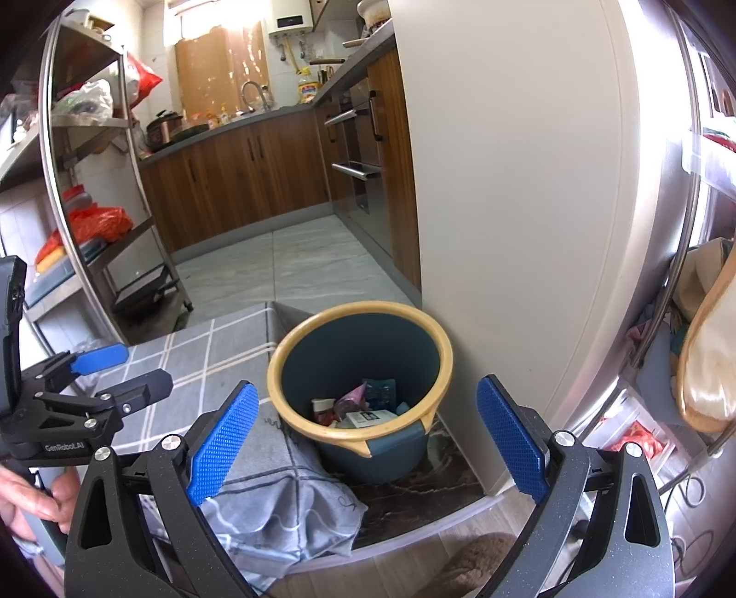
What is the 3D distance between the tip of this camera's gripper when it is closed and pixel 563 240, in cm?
17.1

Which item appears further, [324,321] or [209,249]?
[209,249]

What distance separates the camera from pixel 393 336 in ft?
1.577

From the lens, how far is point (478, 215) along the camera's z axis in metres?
0.268

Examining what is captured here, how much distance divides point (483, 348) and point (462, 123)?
262mm

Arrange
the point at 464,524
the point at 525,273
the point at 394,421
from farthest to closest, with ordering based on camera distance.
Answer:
1. the point at 464,524
2. the point at 394,421
3. the point at 525,273

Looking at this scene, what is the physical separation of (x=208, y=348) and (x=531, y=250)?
552 mm

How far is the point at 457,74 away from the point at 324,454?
1.798 ft

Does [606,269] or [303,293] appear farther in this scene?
[303,293]

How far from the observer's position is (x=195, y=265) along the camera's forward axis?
1.548 metres

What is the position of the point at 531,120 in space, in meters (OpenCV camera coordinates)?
(0.122, -0.138, 0.155)

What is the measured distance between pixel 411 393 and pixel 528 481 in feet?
1.588

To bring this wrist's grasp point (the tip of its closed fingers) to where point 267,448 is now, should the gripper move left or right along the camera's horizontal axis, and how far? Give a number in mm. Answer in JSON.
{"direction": "left", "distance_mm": 128}

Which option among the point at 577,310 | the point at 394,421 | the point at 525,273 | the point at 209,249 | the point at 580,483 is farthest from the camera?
the point at 209,249

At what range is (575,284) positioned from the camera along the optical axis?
17.1cm

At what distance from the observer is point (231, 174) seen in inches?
58.65

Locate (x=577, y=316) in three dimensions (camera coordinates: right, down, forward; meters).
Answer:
(0.161, 0.010, 0.176)

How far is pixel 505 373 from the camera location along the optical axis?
294mm

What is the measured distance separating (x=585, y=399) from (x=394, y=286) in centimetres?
80.4

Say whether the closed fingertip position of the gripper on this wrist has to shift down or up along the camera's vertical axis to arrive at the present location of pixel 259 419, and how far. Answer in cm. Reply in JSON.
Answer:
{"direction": "down", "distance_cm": 12.2}

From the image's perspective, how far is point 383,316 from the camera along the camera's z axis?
471mm

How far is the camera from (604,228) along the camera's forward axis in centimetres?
13.2

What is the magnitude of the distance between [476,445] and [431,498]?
13.1 cm

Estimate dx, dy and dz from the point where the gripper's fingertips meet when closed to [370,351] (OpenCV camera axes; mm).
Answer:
(2, 52, 384)

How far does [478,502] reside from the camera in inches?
15.14

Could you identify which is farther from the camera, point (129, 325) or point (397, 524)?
point (129, 325)

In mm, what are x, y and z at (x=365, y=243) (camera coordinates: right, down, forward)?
(-18, -273, 1274)
